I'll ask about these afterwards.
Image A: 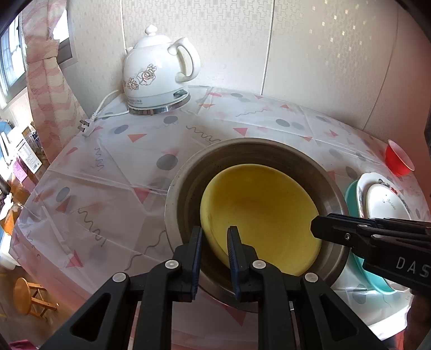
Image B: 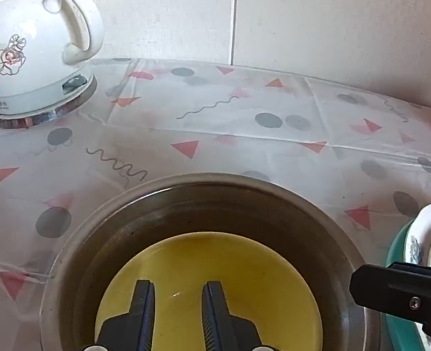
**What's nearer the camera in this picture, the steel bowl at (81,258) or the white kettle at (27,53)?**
The steel bowl

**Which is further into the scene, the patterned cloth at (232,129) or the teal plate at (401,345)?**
The patterned cloth

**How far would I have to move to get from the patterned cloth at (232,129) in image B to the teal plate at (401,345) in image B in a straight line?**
0.257 metres

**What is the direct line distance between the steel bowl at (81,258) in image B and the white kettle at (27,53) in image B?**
0.243 metres

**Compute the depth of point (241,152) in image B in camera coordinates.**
0.320 metres

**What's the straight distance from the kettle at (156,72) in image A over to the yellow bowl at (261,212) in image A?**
0.302 metres

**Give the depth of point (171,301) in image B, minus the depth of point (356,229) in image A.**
0.104 metres

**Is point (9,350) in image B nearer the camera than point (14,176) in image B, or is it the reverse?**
Point (9,350) in image B

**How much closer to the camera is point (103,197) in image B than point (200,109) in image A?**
0.081 metres

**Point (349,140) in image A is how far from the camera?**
0.325 metres

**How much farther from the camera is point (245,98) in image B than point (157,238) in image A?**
0.236 metres

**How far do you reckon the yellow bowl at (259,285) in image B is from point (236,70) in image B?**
0.350 metres

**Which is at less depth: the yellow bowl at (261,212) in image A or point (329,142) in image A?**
The yellow bowl at (261,212) in image A

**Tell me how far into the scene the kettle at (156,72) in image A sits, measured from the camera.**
0.272 metres

